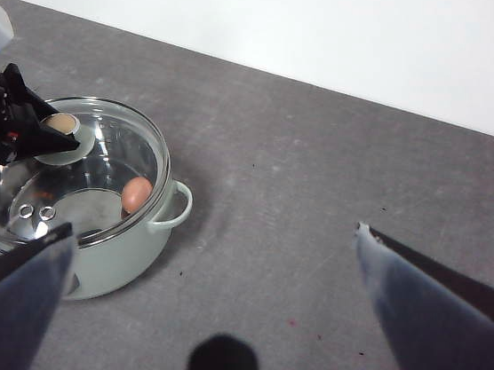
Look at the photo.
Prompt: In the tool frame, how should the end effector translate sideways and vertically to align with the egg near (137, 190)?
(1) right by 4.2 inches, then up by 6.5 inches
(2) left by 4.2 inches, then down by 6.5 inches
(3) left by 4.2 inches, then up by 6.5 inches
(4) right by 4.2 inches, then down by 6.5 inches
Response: 2

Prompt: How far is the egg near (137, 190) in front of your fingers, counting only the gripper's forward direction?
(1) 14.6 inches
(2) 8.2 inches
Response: 1

